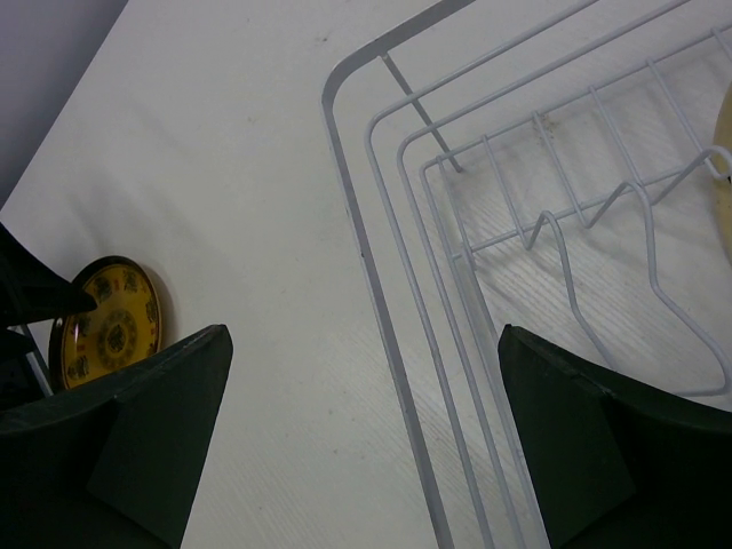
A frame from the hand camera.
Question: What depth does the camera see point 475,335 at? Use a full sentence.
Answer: The distance between the lens and point 475,335 is 268 mm.

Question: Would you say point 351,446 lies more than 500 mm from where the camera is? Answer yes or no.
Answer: No.

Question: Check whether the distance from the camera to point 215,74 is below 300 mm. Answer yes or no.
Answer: No.

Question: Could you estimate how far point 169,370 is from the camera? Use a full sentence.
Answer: The camera's distance to point 169,370 comes out to 105 mm.

